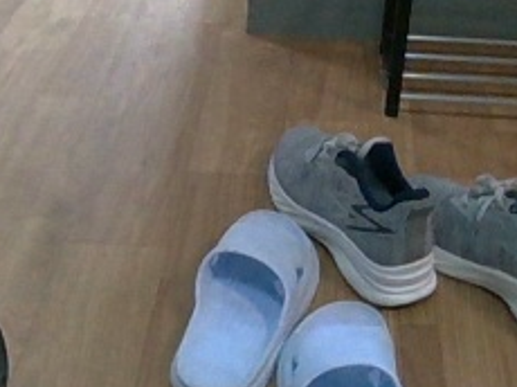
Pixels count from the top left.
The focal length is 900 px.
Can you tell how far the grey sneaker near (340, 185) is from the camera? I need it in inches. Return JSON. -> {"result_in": 35.2}
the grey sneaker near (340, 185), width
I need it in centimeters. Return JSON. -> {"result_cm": 10.6}
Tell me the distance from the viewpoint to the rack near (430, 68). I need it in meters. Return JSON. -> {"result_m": 1.297}
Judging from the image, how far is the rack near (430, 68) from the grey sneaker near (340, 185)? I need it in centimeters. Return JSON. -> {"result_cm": 45.7}
